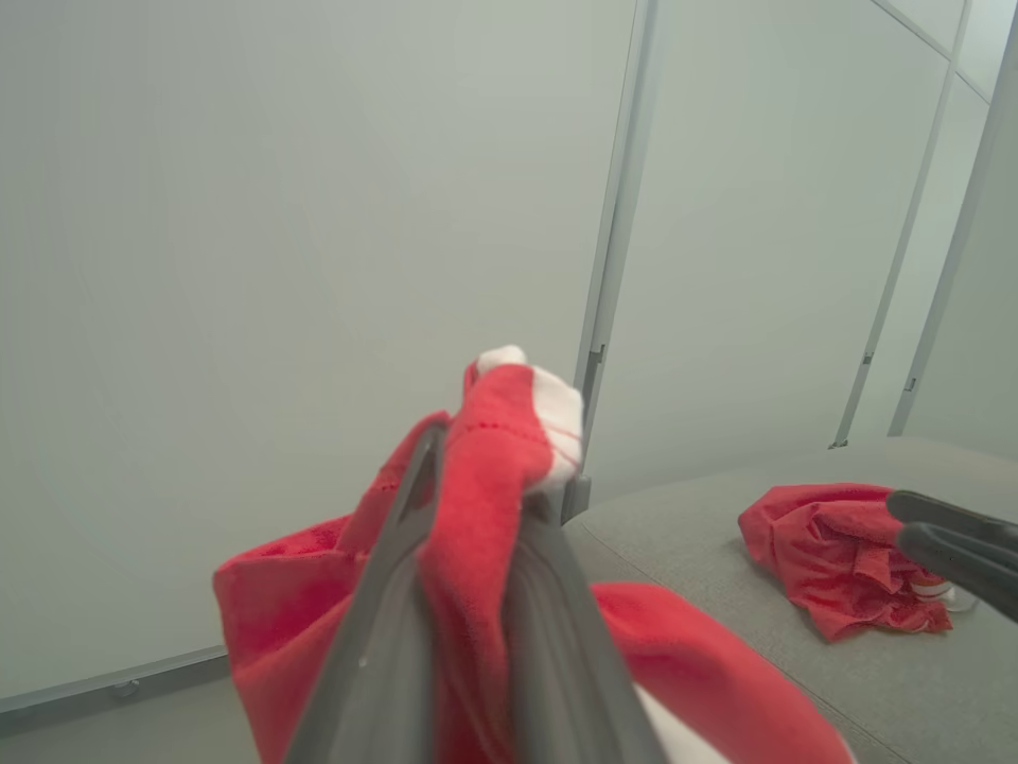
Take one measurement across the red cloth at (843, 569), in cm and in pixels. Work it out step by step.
Real size: about 14.4 cm
Opposite edges: (836, 483), (850, 635)
Size in pixels = sqrt((850 - 836)^2 + (635 - 483)^2) = 153 px
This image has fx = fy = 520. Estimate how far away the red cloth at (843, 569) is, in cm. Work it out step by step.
Distance from the camera = focal length * real size / size in pixels = 520 * 14.4 / 153 = 48.9 cm
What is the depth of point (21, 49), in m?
0.44
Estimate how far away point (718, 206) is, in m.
0.99
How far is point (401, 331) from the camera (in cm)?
73.0
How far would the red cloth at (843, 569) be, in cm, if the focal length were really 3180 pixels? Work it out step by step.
Distance from the camera = focal length * real size / size in pixels = 3180 * 14.4 / 153 = 299.3 cm
